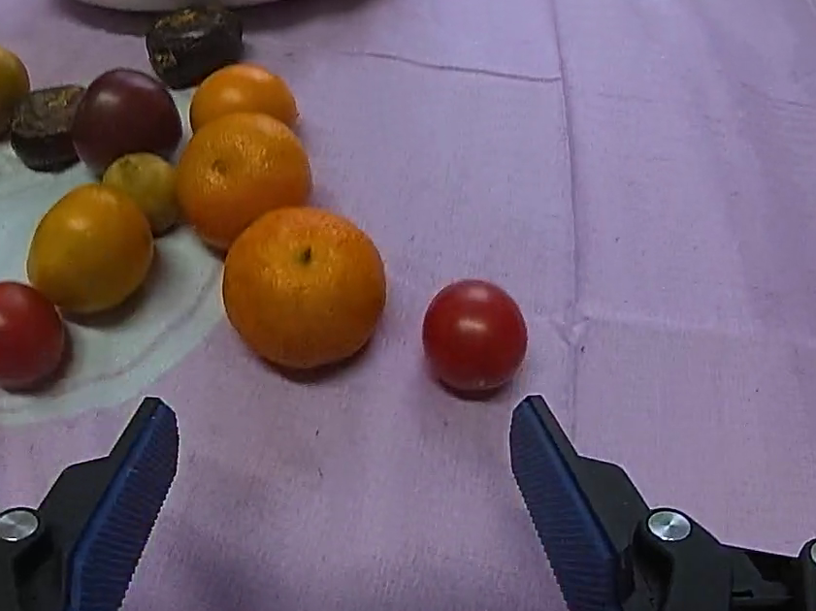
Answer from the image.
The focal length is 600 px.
Prompt: Which one would be bigger if you held them side by side, the orange fruit @ (302, 273) or the red tomato @ (474, 326)?
Response: orange fruit

Prompt: Relative to the orange fruit @ (302, 273), tell me if the red tomato @ (474, 326) is right or left in the image.
Response: right

